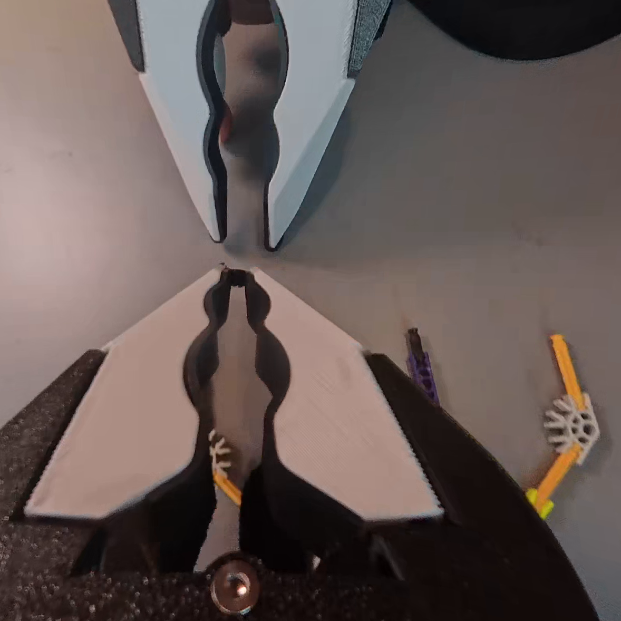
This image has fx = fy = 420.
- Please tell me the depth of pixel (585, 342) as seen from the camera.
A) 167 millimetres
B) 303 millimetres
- A)
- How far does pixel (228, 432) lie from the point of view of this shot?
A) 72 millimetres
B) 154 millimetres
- B)
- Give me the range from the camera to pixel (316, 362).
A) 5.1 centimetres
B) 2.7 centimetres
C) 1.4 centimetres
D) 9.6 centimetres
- D)
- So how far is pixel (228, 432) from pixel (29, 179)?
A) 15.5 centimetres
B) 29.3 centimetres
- A)
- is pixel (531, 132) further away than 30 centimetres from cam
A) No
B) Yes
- A)
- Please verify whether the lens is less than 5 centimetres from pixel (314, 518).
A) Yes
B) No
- B)
